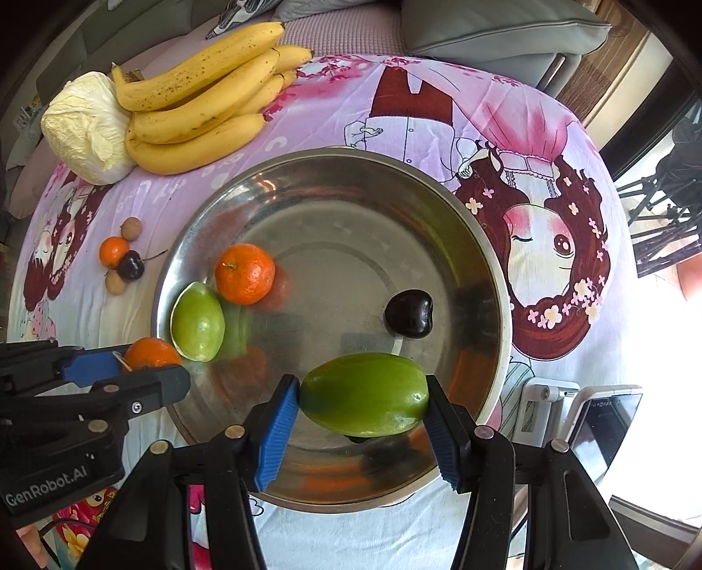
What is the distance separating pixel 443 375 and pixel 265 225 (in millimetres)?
165

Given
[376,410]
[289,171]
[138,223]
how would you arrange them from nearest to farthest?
1. [376,410]
2. [289,171]
3. [138,223]

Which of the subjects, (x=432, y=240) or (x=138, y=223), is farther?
(x=138, y=223)

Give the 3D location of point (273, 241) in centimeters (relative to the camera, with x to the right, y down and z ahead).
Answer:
(-6.1, -4.9, 18.8)

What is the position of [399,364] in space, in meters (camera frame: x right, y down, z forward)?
(0.017, 0.022, 0.103)

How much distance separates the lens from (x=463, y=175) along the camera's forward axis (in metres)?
0.187

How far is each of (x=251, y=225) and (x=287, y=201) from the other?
0.108 ft

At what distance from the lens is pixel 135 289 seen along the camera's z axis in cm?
19.1

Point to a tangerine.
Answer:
(244,274)

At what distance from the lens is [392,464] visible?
0.483ft

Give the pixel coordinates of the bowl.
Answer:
(491, 245)

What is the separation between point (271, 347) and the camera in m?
0.176

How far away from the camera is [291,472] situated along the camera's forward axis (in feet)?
0.489

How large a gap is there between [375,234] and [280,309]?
84 mm

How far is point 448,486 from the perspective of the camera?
0.149 metres

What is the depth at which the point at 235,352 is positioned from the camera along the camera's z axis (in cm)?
17.6

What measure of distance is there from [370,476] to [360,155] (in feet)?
0.679

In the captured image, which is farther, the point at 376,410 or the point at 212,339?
the point at 212,339

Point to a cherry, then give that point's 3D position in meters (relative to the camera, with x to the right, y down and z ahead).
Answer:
(409, 313), at (0.031, 0.003, 0.153)

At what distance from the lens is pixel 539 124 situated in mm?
194
